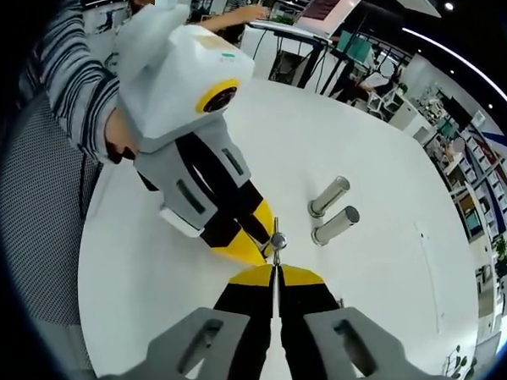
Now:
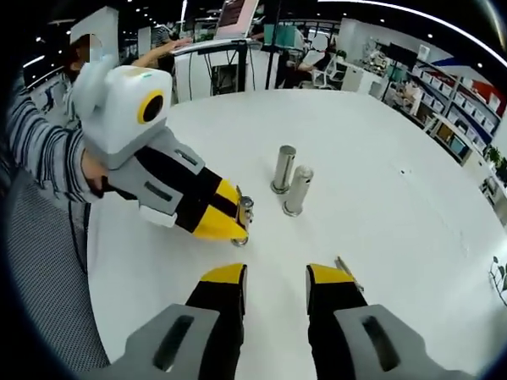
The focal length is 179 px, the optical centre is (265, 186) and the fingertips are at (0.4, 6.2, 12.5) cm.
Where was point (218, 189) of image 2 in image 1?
[256, 210]
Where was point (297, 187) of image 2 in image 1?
[338, 223]
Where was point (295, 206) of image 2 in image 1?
[325, 237]
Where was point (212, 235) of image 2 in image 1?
[231, 254]
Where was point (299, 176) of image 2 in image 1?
[345, 217]
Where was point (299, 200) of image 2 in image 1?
[332, 234]
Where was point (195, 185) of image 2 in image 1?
[233, 199]
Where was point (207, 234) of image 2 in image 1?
[227, 252]
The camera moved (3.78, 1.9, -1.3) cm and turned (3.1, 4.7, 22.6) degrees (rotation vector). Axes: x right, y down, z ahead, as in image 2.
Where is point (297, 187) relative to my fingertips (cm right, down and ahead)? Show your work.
In image 1: (338, 223)
Lens distortion: too large to triangulate
Depth ≈ 19.0 cm
Right of the camera = (x - centre x) * depth / focal length = (297 - 265) * 19.0 / 179 = 3.4 cm
Down from the camera = (y - centre y) * depth / focal length = (187 - 186) * 19.0 / 179 = 0.1 cm
From the fingertips = (right, down, depth) - fingertips = (3.4, 0.1, 19.0) - (0.4, 6.2, 12.5) = (3.0, -6.1, 6.5) cm
Between the fingers? no
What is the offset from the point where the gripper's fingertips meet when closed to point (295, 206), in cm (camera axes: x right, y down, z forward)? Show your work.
In image 1: (325, 237)
Lens distortion: too large to triangulate
Depth ≈ 21.0 cm
Right of the camera = (x - centre x) * depth / focal length = (295 - 265) * 21.0 / 179 = 3.5 cm
Down from the camera = (y - centre y) * depth / focal length = (206 - 186) * 21.0 / 179 = 2.3 cm
From the fingertips = (right, down, depth) - fingertips = (3.5, 2.3, 21.0) - (0.4, 6.2, 12.5) = (3.1, -3.9, 8.5) cm
Between the fingers? no
